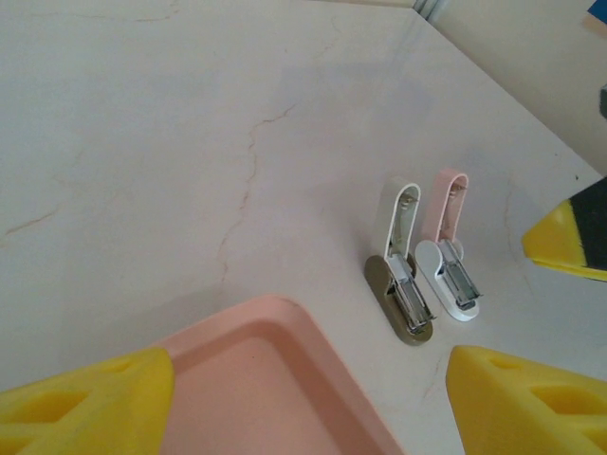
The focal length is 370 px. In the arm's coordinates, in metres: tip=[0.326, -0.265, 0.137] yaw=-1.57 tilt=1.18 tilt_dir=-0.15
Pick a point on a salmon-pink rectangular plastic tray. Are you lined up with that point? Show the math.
Salmon-pink rectangular plastic tray: at (264, 386)
Going straight down, the gripper lands at: (227, 449)
Error right in the image ≈ 0.016 m
Error up in the image ≈ 0.031 m
Image right, in the arm's axes = (cos(yaw), sin(yaw)) = (cos(-1.57), sin(-1.57)) = (0.001, -1.000)
Image up, in the arm's axes = (-sin(yaw), cos(yaw)) = (1.000, 0.001)
Move = error right * image right + error up * image up = 0.016 * (0.001, -1.000) + 0.031 * (1.000, 0.001) = (0.031, -0.016) m
New position = tip + move = (0.326, -0.265) + (0.031, -0.016) = (0.357, -0.281) m
Distance to move = sqrt(0.031^2 + (-0.016)^2) = 0.035 m
Lined up (within 0.02 m)? 0.035 >= 0.02, so no
